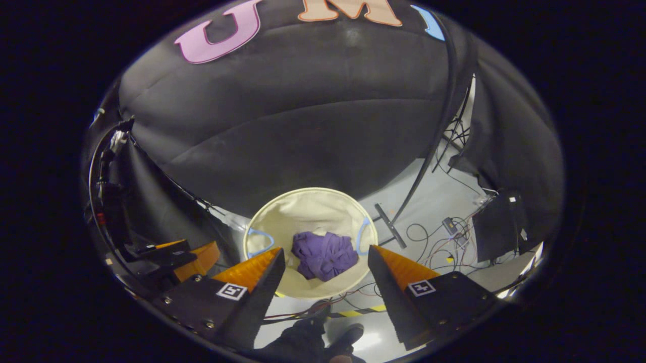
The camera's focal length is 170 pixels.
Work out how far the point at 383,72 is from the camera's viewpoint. 38.6cm
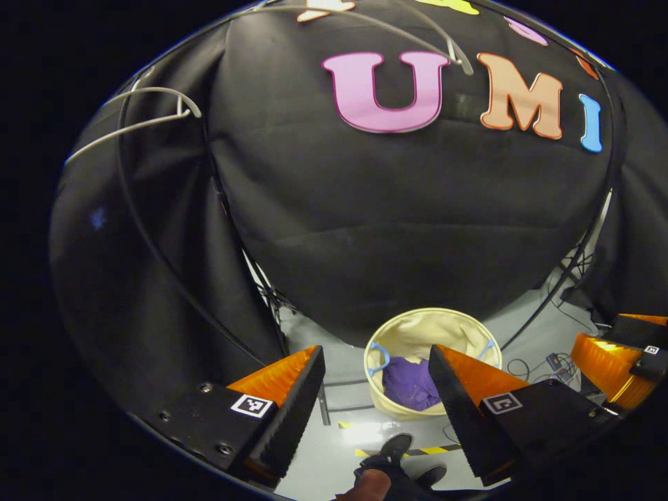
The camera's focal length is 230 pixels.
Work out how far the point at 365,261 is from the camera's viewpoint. 69.4cm
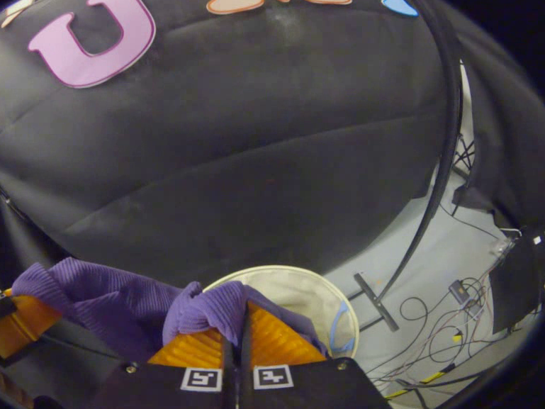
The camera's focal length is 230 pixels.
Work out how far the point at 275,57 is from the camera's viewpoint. 37.4cm
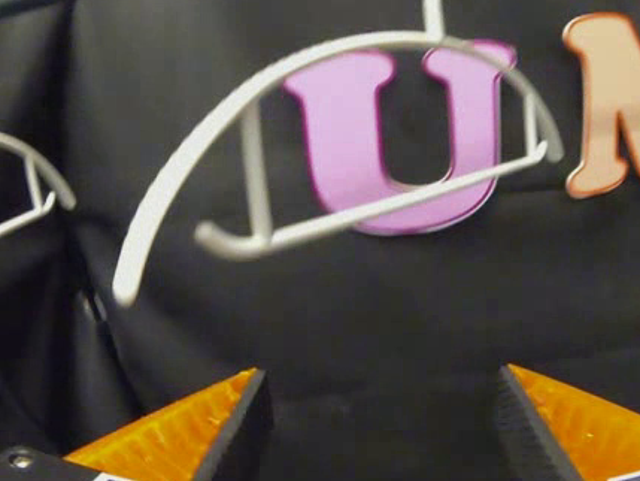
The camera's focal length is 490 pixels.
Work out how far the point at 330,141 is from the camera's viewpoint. 62.8cm
